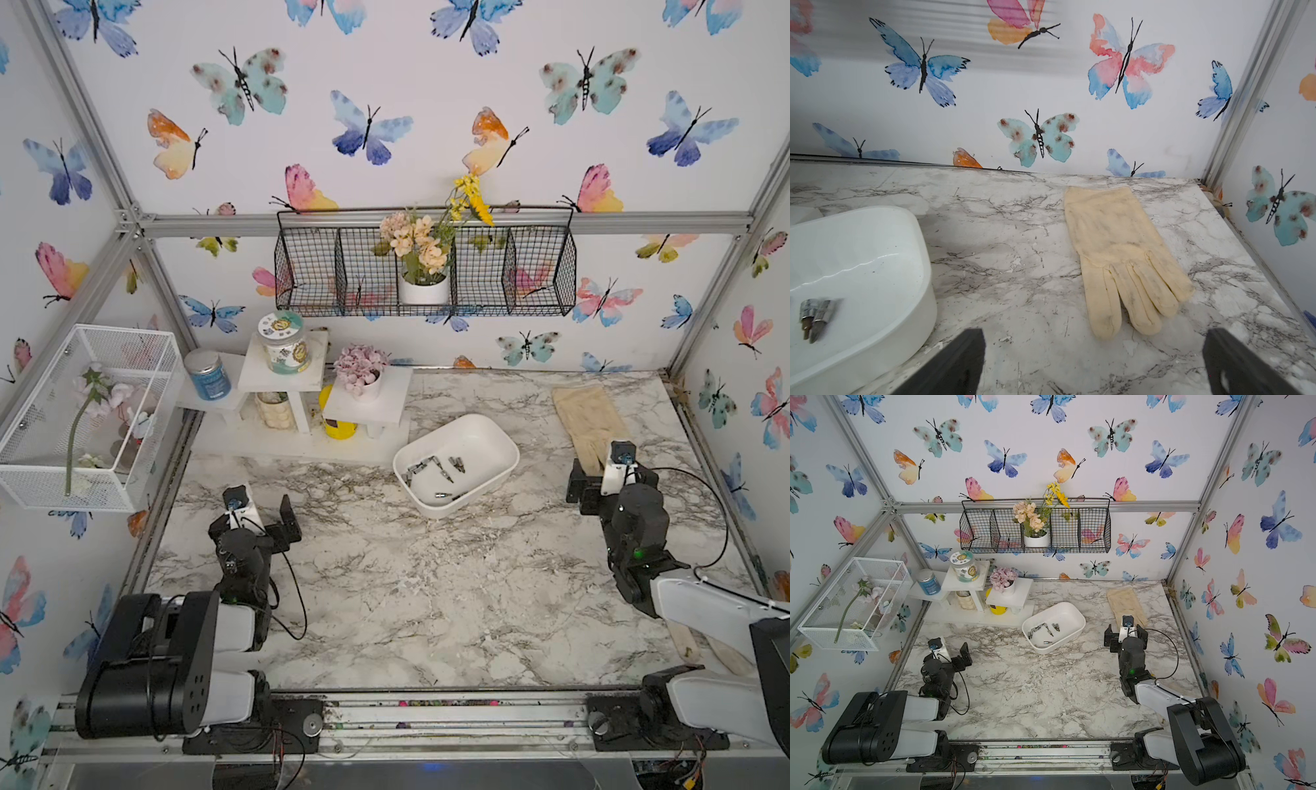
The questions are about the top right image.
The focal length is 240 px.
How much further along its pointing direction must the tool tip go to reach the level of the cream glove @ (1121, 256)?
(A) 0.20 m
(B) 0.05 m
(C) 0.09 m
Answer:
A
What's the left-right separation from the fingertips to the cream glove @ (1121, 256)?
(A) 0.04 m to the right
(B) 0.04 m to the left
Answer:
A
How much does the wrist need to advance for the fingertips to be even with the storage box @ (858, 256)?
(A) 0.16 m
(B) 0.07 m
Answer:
A
